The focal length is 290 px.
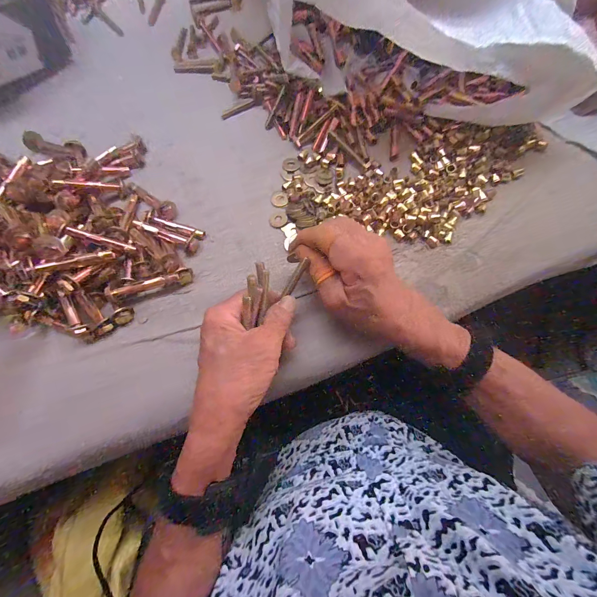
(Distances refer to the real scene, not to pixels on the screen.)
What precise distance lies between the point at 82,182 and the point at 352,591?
406 mm

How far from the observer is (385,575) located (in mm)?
169

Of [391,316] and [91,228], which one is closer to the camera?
[391,316]

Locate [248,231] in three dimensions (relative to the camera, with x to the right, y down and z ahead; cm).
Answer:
(-5.6, -7.4, 31.5)

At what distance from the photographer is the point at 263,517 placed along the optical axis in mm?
247

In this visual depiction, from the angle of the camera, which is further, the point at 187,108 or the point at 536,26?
the point at 187,108

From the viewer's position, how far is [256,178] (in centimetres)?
33.7

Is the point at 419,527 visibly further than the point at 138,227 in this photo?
No

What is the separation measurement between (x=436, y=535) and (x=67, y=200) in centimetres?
42.0

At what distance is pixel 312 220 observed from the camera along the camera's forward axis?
0.308 m

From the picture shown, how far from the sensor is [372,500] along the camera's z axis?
23.0 cm

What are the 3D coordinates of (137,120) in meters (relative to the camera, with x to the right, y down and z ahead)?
(-0.204, -0.226, 0.362)

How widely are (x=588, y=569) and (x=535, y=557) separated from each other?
0.081 ft

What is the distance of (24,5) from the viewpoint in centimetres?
32.4

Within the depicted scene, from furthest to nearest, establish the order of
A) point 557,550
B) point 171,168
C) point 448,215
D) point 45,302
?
point 171,168, point 448,215, point 45,302, point 557,550

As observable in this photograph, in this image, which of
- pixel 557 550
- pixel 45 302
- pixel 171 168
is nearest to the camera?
pixel 557 550

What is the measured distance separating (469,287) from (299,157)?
0.239 metres

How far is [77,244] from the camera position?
25.9 cm

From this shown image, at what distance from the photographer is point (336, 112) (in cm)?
34.0

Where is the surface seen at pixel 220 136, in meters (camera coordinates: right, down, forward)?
(-0.097, -0.202, 0.356)

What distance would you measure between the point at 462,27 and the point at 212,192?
0.291 m

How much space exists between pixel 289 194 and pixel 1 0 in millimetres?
372

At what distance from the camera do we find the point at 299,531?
211 mm
